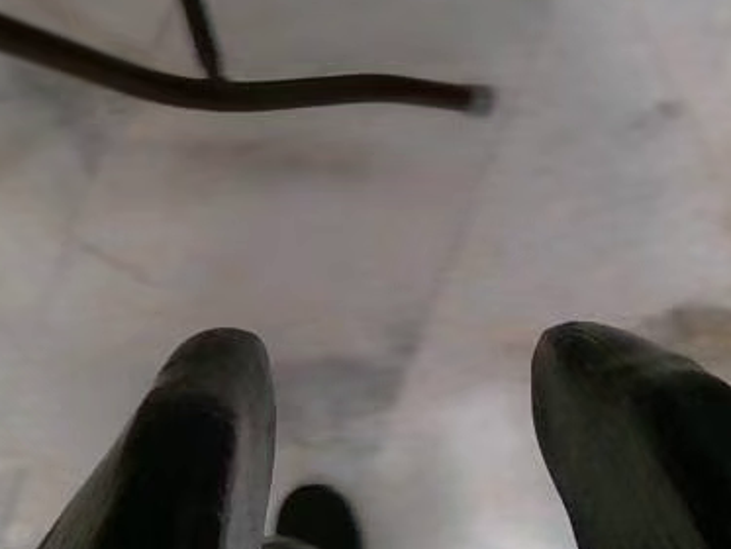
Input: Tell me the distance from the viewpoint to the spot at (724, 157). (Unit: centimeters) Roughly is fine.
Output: 67 centimeters.
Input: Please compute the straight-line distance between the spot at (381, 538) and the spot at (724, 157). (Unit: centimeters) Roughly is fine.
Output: 42 centimeters.
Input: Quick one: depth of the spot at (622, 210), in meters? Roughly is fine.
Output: 0.67 meters.
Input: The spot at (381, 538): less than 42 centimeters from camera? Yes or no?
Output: No.
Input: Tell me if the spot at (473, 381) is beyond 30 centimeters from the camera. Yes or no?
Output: Yes.
